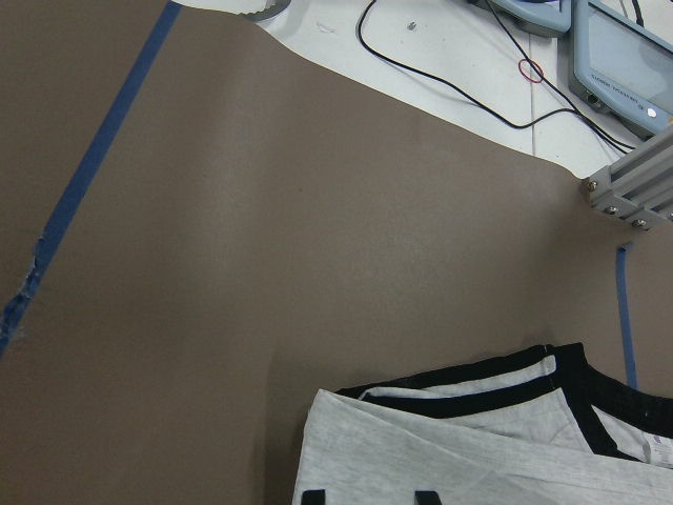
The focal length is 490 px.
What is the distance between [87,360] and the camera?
0.784 ft

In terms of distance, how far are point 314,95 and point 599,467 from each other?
0.318 meters

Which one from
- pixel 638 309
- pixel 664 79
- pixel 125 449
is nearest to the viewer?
pixel 125 449

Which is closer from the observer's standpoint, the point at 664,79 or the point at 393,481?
the point at 393,481

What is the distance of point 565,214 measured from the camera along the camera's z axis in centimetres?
41.2

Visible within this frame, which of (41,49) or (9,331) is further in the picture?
(41,49)

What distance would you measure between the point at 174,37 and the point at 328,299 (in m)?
0.210

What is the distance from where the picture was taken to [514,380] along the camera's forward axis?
0.323 metres

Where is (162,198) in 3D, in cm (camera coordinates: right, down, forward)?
(-10.2, -3.3, 28.7)

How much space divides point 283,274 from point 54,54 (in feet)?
0.640

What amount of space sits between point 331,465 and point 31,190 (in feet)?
0.706

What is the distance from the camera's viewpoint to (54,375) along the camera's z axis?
0.231m

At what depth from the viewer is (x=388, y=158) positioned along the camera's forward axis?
1.199 feet

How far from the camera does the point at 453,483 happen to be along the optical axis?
0.272m

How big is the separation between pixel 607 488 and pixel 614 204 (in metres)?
0.228

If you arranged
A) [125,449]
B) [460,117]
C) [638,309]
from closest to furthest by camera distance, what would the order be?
[125,449]
[638,309]
[460,117]

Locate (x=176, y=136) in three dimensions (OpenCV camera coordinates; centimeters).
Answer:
(-10.1, -7.5, 30.7)

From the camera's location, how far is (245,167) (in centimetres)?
31.6

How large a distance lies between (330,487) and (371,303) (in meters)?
0.111

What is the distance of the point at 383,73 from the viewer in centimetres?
56.5

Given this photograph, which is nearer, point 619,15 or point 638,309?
point 638,309

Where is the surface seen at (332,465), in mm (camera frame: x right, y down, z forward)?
(-2, 108, 250)

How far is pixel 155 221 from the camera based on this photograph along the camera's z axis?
11.01 inches
